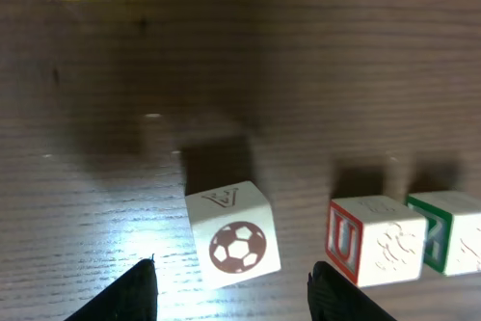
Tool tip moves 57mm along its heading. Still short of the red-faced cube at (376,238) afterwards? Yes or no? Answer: No
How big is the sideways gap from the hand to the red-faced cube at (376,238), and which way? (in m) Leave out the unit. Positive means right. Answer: 0.060
